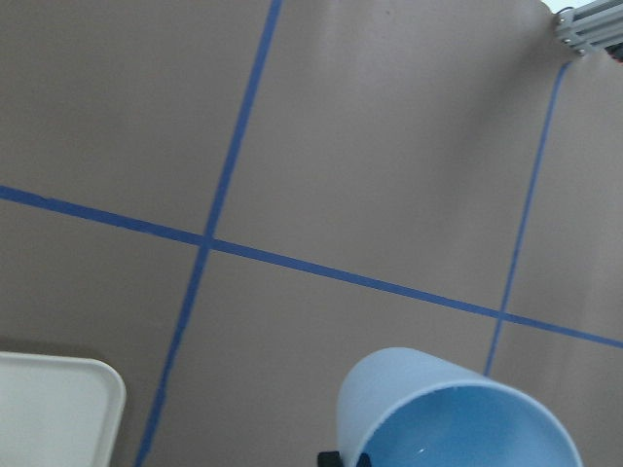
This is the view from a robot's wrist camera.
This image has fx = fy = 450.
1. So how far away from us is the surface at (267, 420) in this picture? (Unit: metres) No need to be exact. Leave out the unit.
0.45
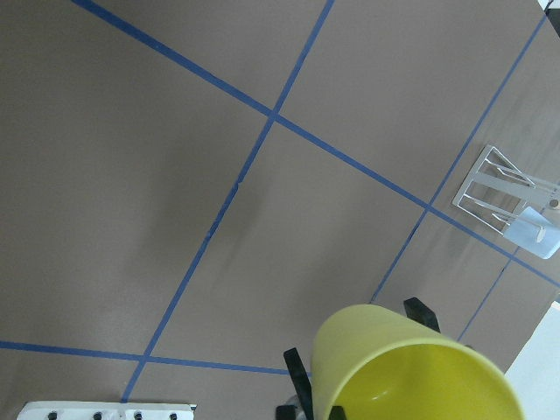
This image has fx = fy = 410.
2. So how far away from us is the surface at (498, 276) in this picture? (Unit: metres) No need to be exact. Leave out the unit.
1.02
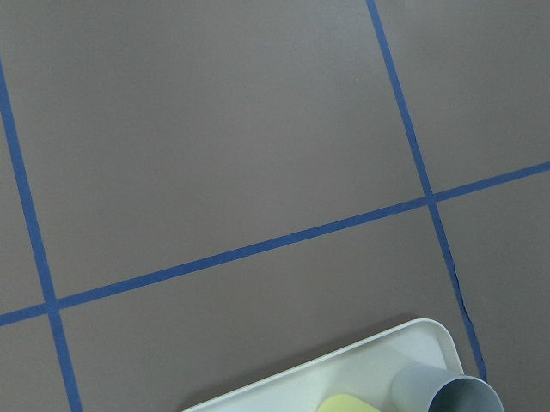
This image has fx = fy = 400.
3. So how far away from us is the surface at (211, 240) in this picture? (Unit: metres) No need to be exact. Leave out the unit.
0.40
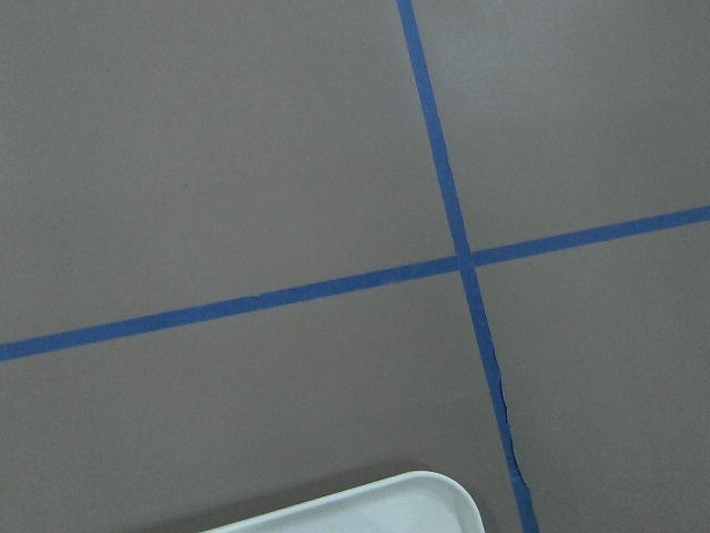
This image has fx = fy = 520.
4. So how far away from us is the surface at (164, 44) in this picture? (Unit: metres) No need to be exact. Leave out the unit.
0.33
